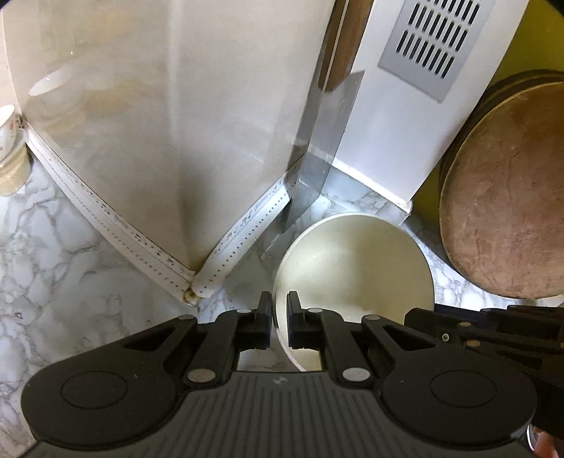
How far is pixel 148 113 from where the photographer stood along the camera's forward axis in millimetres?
95

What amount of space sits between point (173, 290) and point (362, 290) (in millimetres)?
154

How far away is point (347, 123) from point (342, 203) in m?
0.129

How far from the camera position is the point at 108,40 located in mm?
73

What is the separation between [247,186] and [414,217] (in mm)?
323

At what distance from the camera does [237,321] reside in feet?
0.319

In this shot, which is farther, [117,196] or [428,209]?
[428,209]

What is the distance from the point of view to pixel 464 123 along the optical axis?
221 mm

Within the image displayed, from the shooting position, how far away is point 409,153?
0.938 ft

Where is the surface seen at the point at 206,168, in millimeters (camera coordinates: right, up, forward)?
(-40, 37, 138)

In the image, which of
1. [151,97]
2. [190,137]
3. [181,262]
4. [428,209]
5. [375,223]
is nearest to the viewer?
[151,97]

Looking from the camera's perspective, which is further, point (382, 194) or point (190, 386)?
point (382, 194)

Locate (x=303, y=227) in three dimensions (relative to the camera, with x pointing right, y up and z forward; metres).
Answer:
(0.032, 0.010, 0.349)

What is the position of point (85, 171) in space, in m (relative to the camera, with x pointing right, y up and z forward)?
(-0.186, 0.062, 0.199)

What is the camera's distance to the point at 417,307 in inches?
6.48

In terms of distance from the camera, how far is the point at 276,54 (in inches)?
4.84

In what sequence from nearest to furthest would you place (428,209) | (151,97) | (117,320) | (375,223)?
(151,97) < (375,223) < (117,320) < (428,209)

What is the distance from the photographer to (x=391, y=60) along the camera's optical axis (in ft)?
0.724

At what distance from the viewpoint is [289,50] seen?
131mm

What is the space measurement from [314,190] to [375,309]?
0.194 meters

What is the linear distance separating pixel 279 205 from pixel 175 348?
8.78 inches

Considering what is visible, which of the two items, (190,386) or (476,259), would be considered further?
(476,259)

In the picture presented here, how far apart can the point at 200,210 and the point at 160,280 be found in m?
0.090
